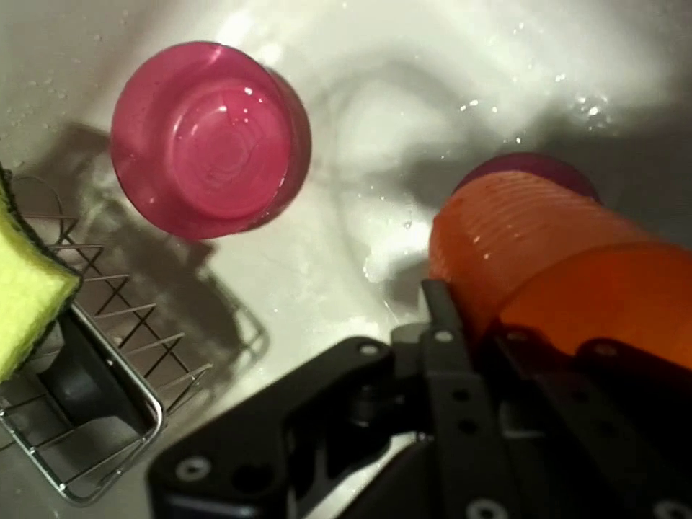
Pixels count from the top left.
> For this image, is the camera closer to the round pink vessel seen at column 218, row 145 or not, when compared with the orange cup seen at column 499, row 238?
no
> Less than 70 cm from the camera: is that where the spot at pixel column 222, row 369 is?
yes
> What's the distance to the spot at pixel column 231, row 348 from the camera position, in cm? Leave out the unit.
37.5
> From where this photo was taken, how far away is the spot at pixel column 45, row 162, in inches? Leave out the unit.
14.2
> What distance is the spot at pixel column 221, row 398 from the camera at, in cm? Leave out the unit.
36.5
